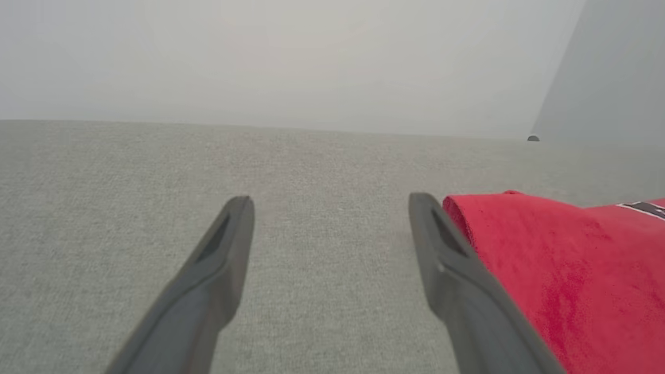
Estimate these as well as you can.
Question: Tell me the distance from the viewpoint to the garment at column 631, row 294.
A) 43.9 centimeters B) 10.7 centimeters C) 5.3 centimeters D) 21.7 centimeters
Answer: D

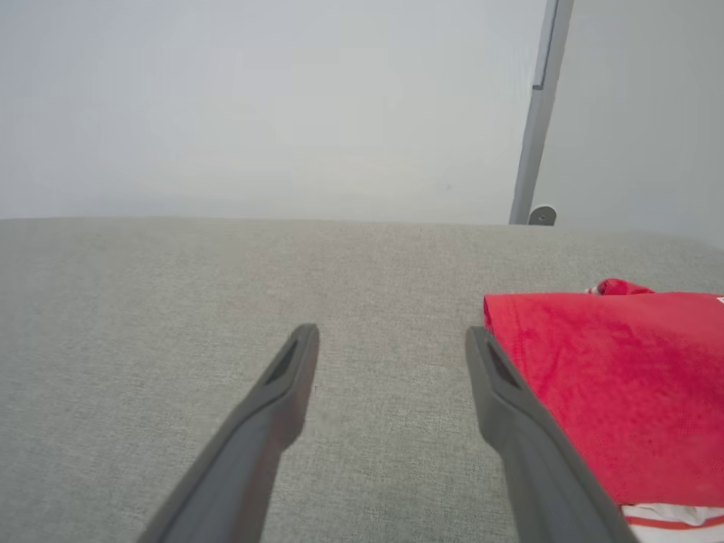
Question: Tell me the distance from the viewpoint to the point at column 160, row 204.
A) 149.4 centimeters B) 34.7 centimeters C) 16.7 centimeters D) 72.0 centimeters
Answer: D

